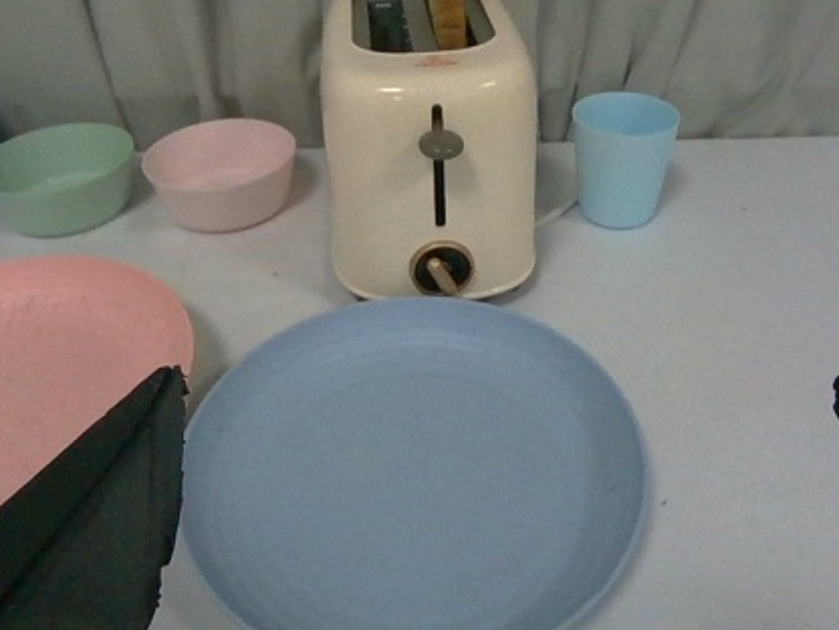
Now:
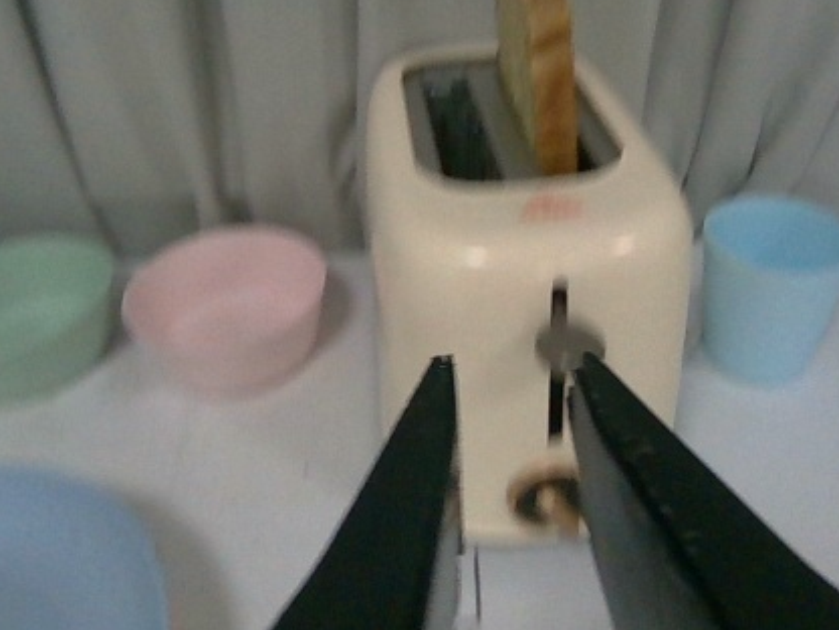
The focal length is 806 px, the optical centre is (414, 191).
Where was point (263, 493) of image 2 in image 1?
[245, 287]
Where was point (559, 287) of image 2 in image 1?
[436, 104]
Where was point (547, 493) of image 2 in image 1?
[435, 260]
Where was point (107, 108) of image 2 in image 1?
[132, 21]
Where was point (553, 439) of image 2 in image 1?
[439, 220]
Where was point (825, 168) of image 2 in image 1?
[684, 82]
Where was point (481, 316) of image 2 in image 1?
[387, 128]
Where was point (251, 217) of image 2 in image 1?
[240, 114]
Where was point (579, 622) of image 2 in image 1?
[457, 351]
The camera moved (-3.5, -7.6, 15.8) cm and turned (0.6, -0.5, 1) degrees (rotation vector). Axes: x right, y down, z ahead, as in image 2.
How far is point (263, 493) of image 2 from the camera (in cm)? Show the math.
In image 1: (245, 287)
Lens distortion: small
Corrected for the turn = (245, 287) rotated by (-0.6, 0.5, -1) degrees = (254, 298)
Shift in y = 298 − 493 = -195 px
Pixels from centre = 298 − 191 = 107 px
Depth = (focal length × move down − pixels from centre × move ahead) / shift = (806 × (-7.6) − 107 × 15.8) / (-195) = (-6125.6 − 1690.6) / (-195) = -7816.2 / (-195) = 40.1 cm
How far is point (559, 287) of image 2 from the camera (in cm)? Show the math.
In image 1: (436, 104)
Lens distortion: small
Corrected for the turn = (436, 104) rotated by (-0.6, 0.5, -1) degrees = (442, 112)
Shift in y = 112 − 287 = -175 px
Pixels from centre = 112 − 191 = -79 px
Depth = (focal length × move down − pixels from centre × move ahead) / shift = (806 × (-7.6) − (-79) × 15.8) / (-175) = (-6125.6 − (-1248.2)) / (-175) = -4877.4 / (-175) = 27.9 cm
